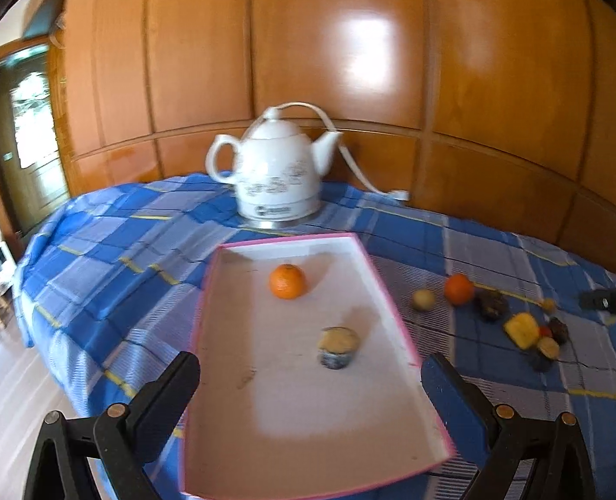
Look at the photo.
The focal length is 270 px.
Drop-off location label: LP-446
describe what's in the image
A robot's gripper is over a table with a tray holding two small round objects, a kettle behind it, and a group of small colorful items to the right.
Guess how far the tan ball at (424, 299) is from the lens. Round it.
Around 28 centimeters.
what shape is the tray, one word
Rectangular
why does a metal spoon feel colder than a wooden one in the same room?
Metal conducts heat away from your hand faster than wood does.
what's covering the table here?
A blue checked tablecloth
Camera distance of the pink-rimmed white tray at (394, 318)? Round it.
The depth is 24 centimeters.
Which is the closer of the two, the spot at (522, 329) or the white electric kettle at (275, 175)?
The closer one is the spot at (522, 329).
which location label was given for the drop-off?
LP-446
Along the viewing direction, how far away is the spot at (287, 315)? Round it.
Maybe 28 centimeters.
